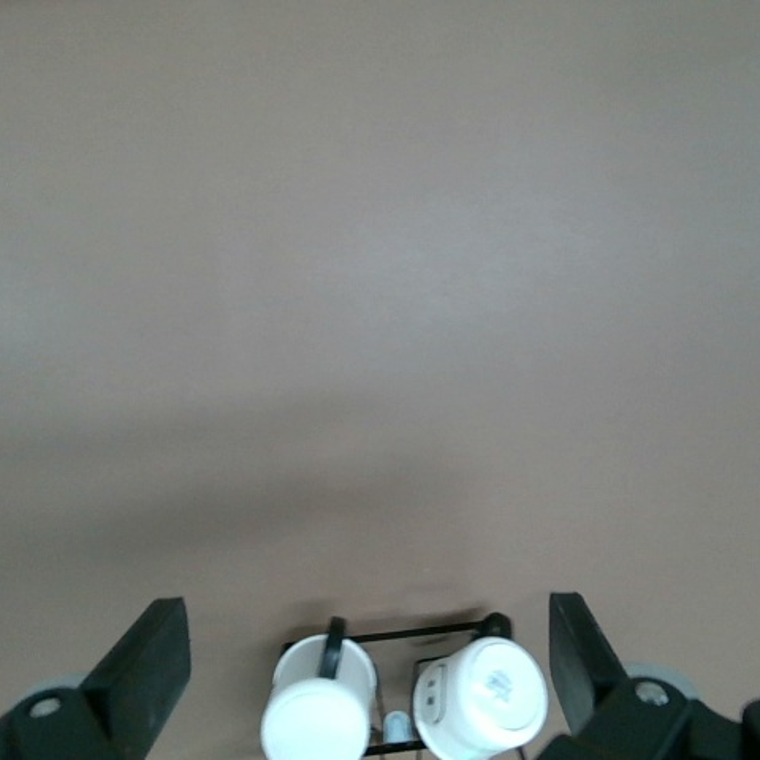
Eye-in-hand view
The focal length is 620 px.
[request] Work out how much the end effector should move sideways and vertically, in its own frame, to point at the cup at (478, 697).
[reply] Right 68 millimetres and down 229 millimetres.
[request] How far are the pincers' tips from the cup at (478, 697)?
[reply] 383 millimetres.
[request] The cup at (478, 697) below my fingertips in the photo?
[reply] Yes.
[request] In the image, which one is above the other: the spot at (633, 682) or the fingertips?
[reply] The fingertips.
